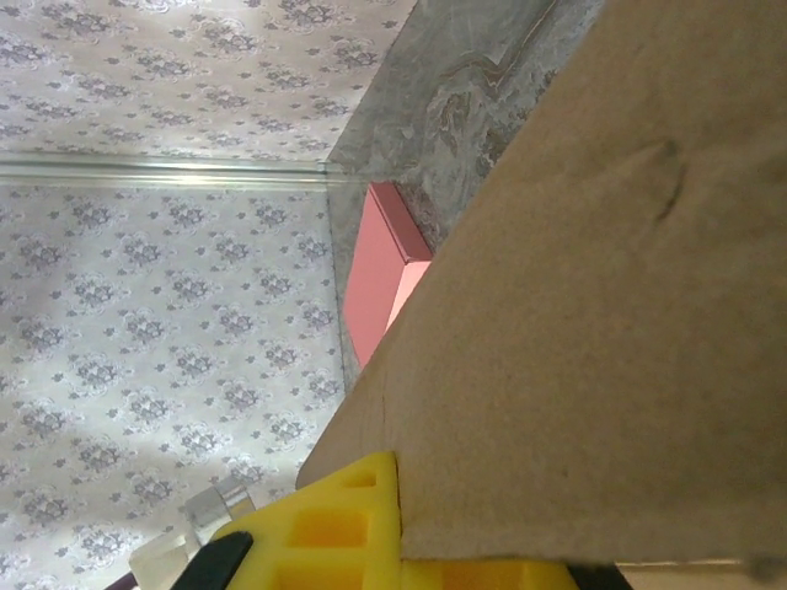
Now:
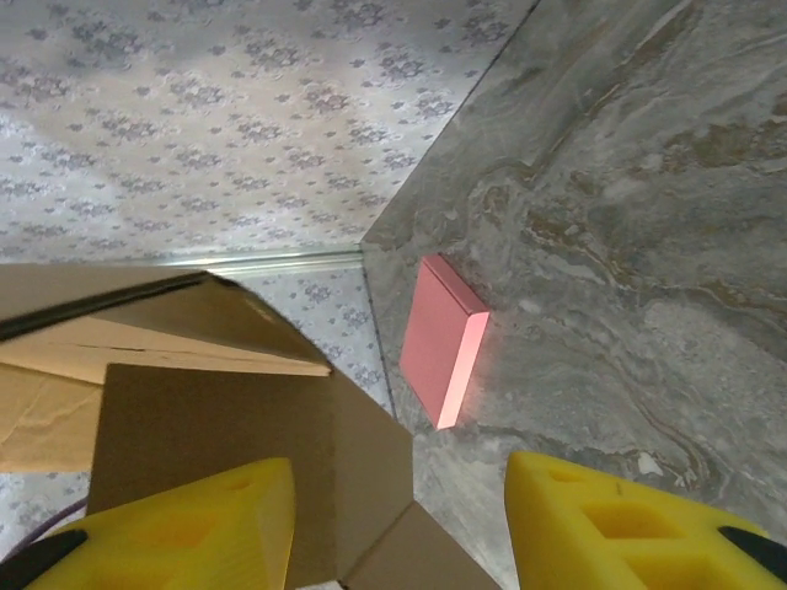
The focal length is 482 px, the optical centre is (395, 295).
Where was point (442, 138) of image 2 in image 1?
[407, 27]
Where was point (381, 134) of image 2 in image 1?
[325, 12]
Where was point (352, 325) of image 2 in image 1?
[307, 256]
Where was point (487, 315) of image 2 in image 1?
[427, 264]
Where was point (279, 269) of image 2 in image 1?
[228, 183]
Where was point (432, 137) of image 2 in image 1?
[396, 25]
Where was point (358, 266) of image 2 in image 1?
[322, 189]
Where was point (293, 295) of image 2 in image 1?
[241, 215]
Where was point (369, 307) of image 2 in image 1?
[329, 239]
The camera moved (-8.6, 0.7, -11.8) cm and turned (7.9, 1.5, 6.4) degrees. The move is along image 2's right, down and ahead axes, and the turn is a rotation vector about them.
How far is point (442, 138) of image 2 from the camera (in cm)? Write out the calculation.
Match in image 1: (407, 27)
Lens distortion: small
Corrected for the turn = (407, 27) rotated by (-7.9, -1.5, -6.4) degrees = (370, 109)
Parallax in x = 370 - 442 = -72 px
Pixels from centre = 370 - 395 = -25 px
Depth = (focal length * move right - pixels from centre * move ahead) / parallax = (482 * (-8.6) - (-25) * (-11.8)) / (-72) = (-4145.2 - 295) / (-72) = -4440.2 / (-72) = 61.7 cm
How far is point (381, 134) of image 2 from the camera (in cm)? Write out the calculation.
Match in image 1: (325, 12)
Lens distortion: small
Corrected for the turn = (325, 12) rotated by (-7.9, -1.5, -6.4) degrees = (291, 103)
Parallax in x = 291 - 381 = -90 px
Pixels from centre = 291 - 395 = -104 px
Depth = (focal length * move right - pixels from centre * move ahead) / parallax = (482 * (-8.6) - (-104) * (-11.8)) / (-90) = (-4145.2 - 1227.2) / (-90) = -5372.4 / (-90) = 59.7 cm
